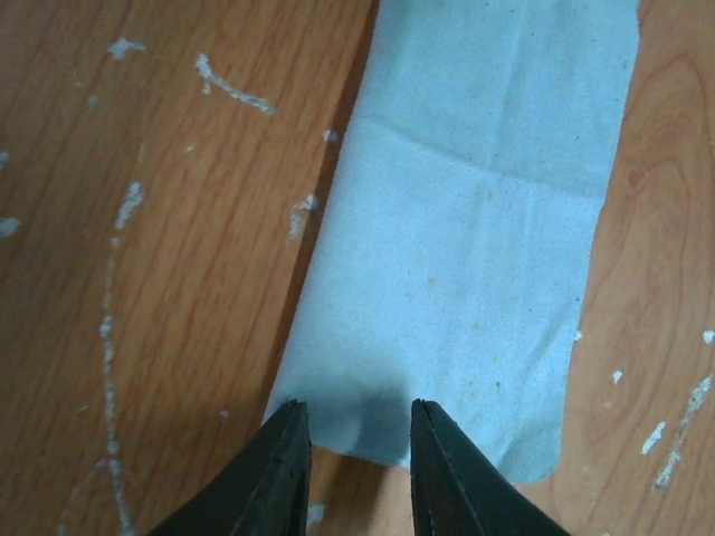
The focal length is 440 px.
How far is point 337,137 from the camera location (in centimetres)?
10.3

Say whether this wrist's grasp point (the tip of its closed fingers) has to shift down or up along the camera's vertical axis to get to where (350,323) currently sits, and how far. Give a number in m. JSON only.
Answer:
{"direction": "up", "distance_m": 0.023}

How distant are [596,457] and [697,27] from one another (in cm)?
12.0

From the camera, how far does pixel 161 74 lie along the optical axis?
3.79 inches

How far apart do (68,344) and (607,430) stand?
130 millimetres

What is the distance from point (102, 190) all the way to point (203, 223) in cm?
2.2

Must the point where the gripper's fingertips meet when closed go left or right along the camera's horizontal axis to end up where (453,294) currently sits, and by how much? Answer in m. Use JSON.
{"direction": "right", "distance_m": 0.022}

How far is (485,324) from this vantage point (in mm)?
106

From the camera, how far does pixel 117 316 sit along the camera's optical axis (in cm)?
9.3

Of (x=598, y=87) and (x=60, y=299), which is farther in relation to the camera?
(x=598, y=87)

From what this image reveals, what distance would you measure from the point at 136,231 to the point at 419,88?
0.07m

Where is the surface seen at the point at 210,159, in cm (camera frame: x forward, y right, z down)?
(9.7, -3.2, -2.5)

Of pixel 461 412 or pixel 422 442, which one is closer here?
pixel 422 442

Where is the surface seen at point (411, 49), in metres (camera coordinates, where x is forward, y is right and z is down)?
(0.105, 0.014, -0.053)

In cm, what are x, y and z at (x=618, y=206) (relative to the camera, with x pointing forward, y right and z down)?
(11.4, 7.0, -1.7)

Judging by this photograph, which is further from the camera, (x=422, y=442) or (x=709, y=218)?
(x=709, y=218)

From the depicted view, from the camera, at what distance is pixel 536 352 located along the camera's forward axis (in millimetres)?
108

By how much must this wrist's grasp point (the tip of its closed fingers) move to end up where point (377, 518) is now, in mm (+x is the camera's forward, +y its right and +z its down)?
(6, 4, 23)

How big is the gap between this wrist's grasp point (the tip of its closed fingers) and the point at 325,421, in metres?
0.008

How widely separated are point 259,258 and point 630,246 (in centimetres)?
9.6

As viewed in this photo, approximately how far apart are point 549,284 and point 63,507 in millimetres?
120

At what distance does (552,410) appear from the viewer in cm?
10.8

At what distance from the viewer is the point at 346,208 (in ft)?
0.33

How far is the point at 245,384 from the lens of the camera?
9.7 cm

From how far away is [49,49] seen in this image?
0.304 ft
